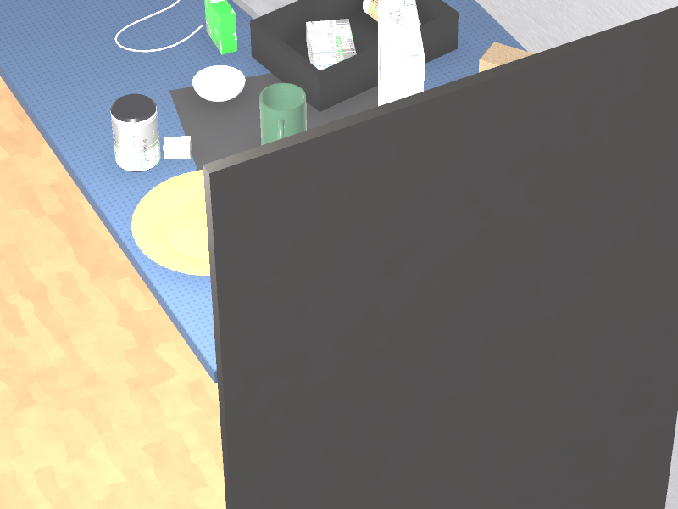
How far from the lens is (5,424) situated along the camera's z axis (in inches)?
169.60

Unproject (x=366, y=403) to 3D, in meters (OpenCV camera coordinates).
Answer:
(0.042, 0.227, 3.284)

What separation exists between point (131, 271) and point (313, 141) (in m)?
1.806

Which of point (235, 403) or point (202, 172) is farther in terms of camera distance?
point (202, 172)

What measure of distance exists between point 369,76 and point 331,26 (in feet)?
0.435

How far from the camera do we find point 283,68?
3662 mm

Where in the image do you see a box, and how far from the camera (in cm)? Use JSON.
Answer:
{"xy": [221, 25], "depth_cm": 370.8}

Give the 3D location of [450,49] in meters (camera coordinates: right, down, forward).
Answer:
(0.194, -0.356, 3.742)

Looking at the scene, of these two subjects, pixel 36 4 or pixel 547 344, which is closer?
pixel 547 344

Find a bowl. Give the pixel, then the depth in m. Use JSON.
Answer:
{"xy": [219, 83], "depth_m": 3.678}

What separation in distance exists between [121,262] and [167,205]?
4.156 feet

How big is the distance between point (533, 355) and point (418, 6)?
2.366 ft

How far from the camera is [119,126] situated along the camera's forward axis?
344.9cm

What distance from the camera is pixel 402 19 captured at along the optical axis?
3.350 meters

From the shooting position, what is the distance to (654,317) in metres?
3.510

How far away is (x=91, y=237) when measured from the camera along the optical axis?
4.738 metres

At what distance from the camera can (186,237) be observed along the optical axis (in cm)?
337.6

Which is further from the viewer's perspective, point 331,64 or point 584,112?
point 331,64

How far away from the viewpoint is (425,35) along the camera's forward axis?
12.079ft
